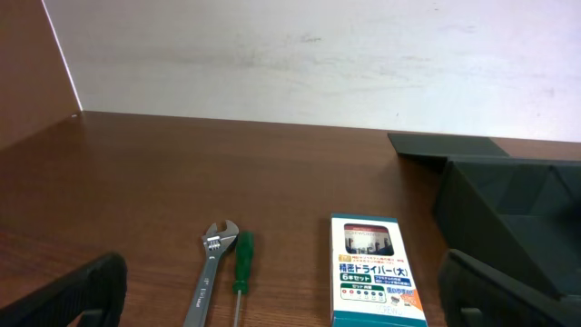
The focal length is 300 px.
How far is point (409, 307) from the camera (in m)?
0.244
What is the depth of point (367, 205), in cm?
39.1
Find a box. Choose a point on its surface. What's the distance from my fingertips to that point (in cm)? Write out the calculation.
Where the fingertips would meet: at (288, 268), depth ≈ 9.5 cm
Box: at (374, 292), depth ≈ 25.7 cm
Ahead = object depth − fingertip depth = 25.7 − 9.5 = 16.2 cm
Right of the fingertips ≈ 7.3 cm
Down from the fingertips ≈ 7.8 cm
Straight-line distance = √(ahead² + right² + down²) = √(16.2² + 7.3² + 7.8²) = 19.4 cm
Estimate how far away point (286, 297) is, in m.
0.272
